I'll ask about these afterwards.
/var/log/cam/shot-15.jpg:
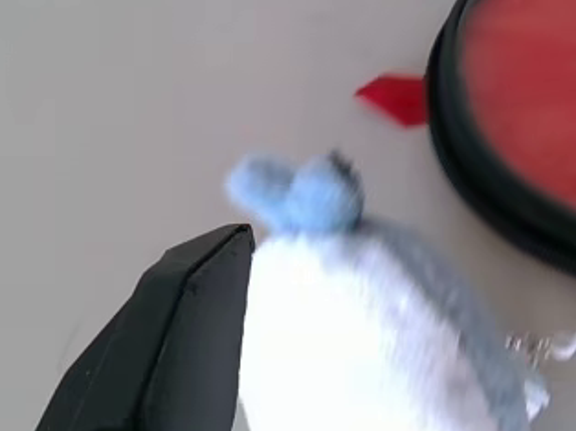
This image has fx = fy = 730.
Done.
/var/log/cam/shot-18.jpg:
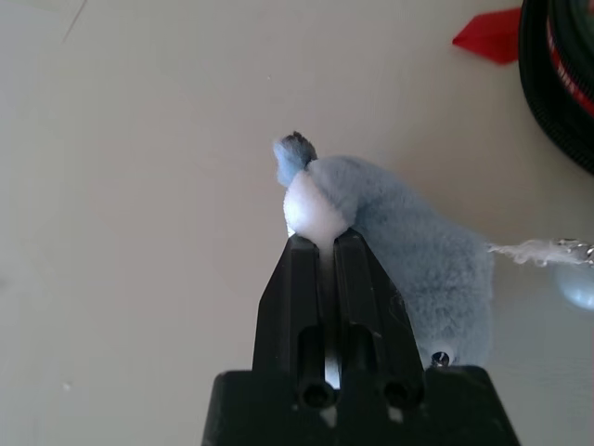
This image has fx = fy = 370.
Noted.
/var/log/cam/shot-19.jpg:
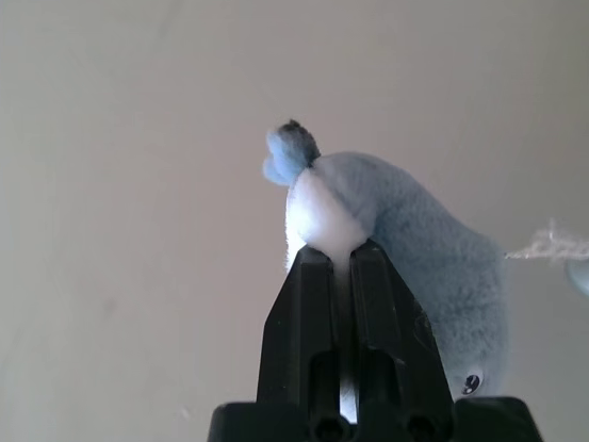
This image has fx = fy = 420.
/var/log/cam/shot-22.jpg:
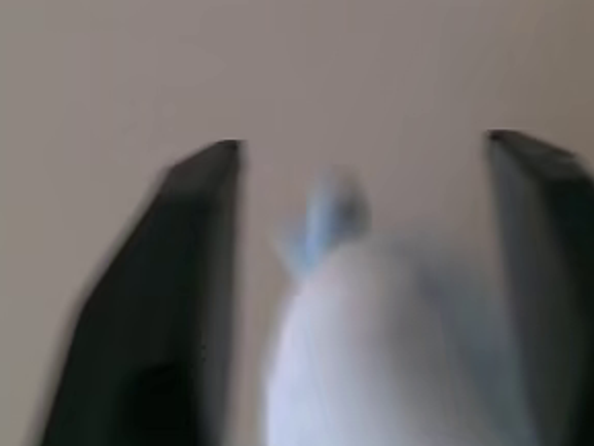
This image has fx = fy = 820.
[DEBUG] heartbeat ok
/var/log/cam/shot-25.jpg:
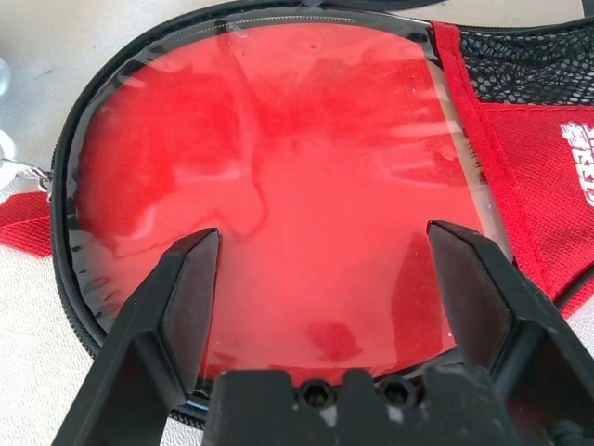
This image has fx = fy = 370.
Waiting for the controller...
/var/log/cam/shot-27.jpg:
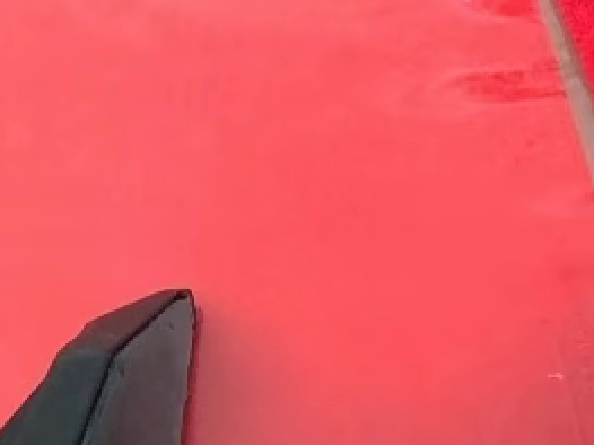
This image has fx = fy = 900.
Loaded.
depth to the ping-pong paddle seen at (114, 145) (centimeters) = 14.7
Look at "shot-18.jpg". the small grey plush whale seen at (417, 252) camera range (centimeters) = 12.6
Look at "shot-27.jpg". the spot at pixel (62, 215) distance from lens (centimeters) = 14.1
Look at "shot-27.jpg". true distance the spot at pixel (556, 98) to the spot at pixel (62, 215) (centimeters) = 8.3
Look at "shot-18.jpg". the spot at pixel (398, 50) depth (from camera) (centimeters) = 20.6
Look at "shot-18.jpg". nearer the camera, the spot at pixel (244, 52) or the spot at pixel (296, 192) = spot at pixel (296, 192)
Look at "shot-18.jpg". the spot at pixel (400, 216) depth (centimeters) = 12.9
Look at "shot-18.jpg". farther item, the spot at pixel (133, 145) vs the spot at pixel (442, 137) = spot at pixel (133, 145)
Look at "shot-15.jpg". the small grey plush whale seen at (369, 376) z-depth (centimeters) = 14.6
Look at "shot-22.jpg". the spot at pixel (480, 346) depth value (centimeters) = 21.9
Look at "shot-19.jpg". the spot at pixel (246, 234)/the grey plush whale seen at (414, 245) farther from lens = spot at pixel (246, 234)
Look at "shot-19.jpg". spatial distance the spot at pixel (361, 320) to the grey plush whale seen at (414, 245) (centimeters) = 4.5
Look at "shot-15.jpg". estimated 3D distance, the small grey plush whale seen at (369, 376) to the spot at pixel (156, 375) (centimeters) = 6.8
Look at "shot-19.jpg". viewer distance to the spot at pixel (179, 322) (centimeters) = 29.6
